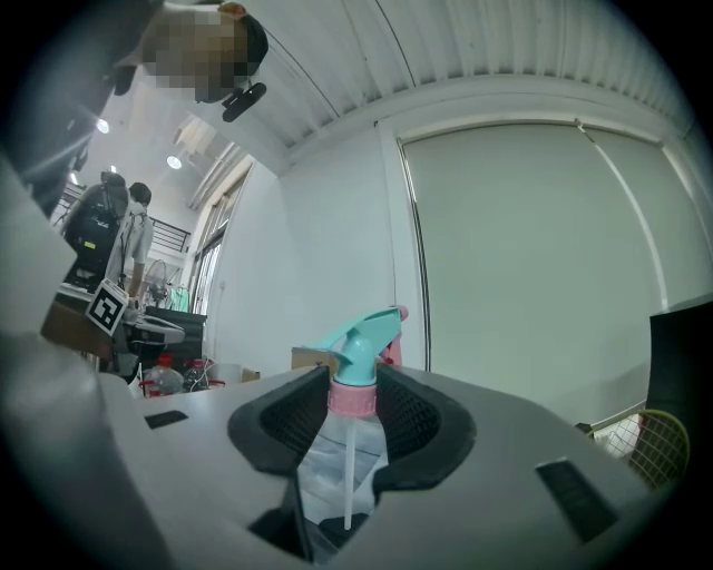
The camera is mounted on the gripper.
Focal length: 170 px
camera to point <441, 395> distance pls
0.063 m, roughly.
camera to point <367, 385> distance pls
0.099 m, roughly.
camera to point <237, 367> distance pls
1.100 m, roughly.
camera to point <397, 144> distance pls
0.962 m, roughly.
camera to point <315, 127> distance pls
1.242 m, roughly.
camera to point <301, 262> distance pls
1.095 m, roughly.
